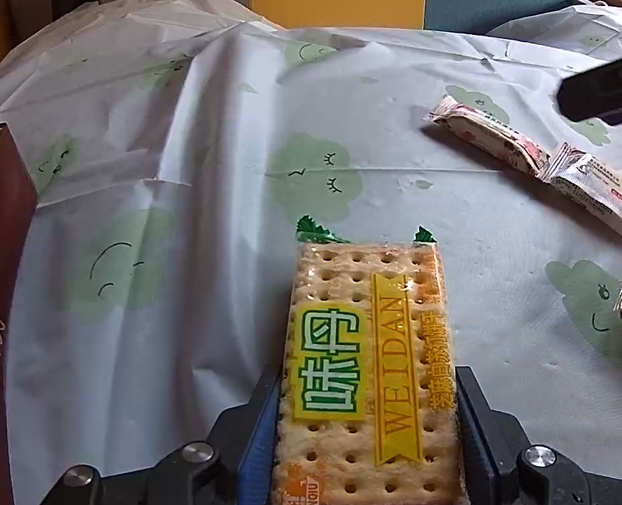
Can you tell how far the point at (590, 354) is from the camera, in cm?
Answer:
Around 12.5 cm.
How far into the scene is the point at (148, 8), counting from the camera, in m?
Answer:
Approximately 0.431 m.
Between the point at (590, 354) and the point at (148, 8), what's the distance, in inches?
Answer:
Straight line: 22.1 in.
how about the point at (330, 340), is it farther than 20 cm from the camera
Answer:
No
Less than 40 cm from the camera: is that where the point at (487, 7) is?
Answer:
No
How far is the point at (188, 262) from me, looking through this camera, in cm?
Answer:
That's 16.4 cm.
